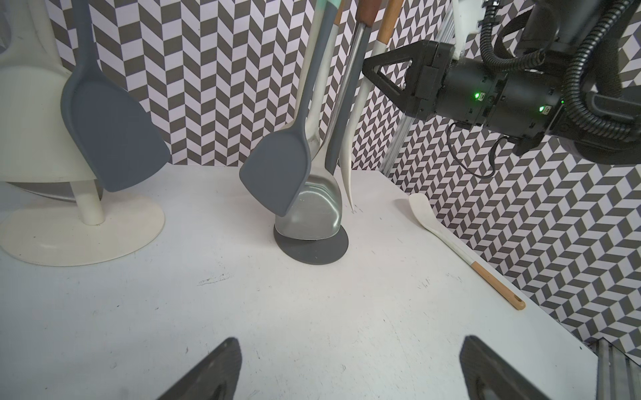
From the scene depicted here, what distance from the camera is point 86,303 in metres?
0.23

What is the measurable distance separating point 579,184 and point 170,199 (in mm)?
821

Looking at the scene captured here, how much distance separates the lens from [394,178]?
34.70 inches

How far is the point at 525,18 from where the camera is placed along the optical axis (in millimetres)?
215

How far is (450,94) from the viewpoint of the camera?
0.24m

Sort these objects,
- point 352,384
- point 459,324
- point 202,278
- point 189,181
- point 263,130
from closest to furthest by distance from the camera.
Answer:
point 352,384
point 202,278
point 459,324
point 189,181
point 263,130

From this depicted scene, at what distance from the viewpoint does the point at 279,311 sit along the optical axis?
29.3 centimetres

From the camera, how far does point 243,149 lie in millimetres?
525

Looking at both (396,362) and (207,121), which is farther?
(207,121)

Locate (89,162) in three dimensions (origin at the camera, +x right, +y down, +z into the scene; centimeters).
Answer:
(-21.9, -4.2, 19.7)

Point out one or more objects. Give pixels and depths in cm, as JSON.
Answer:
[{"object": "steel turner", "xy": [316, 207], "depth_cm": 32.0}, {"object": "grey turner", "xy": [278, 173], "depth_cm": 25.2}, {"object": "loose white utensil", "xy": [437, 231], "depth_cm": 58.8}]

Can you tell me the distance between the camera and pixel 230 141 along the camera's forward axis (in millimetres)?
500

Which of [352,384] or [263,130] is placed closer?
[352,384]

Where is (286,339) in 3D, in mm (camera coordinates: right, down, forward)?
(-61, 142, 270)

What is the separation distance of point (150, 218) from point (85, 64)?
0.658 feet

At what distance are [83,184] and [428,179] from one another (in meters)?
0.80

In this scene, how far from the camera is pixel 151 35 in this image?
0.35 metres

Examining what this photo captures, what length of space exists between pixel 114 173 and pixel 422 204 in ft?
2.03
